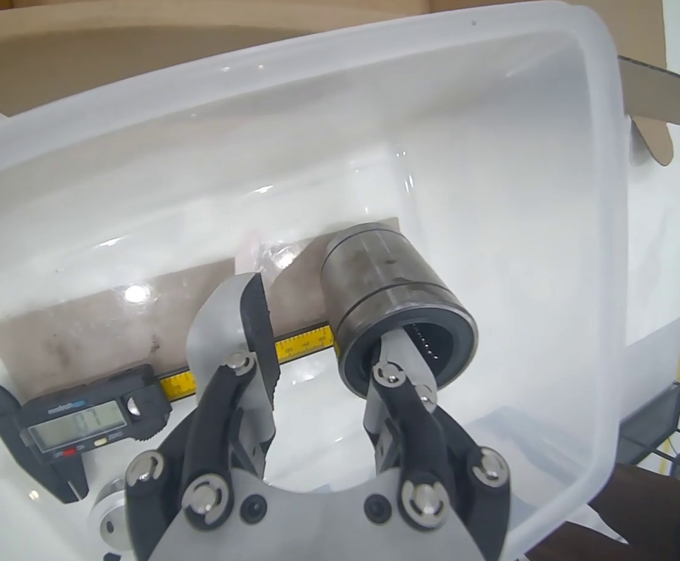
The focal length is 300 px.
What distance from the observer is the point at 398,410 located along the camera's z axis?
81 millimetres

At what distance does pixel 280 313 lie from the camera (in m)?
0.163

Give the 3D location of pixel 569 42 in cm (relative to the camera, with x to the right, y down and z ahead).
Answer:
(6.8, -7.0, 8.8)

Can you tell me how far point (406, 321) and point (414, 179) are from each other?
107 mm

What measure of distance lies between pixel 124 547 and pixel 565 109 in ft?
0.940

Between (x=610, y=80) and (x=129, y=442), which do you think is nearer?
(x=610, y=80)

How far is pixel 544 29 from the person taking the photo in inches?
3.33

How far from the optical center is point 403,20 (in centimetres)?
7.0

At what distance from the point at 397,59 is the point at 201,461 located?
10.6cm

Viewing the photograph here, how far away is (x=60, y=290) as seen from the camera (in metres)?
0.123

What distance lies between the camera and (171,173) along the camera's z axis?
0.135 metres

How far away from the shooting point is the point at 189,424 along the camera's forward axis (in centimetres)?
7.8

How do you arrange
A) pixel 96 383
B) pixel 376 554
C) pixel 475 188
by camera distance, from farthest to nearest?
pixel 475 188, pixel 96 383, pixel 376 554

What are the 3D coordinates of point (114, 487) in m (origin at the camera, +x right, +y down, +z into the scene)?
(-0.121, 0.111, 0.136)

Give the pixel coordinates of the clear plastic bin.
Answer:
(601, 207)

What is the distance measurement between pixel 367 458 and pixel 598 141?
0.684 ft

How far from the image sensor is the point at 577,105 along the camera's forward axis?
0.319ft

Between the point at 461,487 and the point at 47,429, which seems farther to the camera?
the point at 47,429
